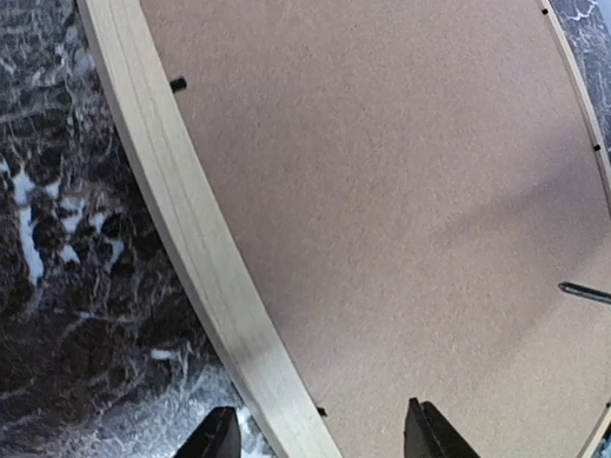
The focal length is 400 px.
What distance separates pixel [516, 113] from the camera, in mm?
219 millimeters.
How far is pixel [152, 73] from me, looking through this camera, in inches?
4.7 inches.
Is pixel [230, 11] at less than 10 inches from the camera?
Yes.
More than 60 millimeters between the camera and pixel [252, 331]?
Yes.
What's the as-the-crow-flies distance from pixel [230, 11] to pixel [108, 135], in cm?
6.6 centimeters.
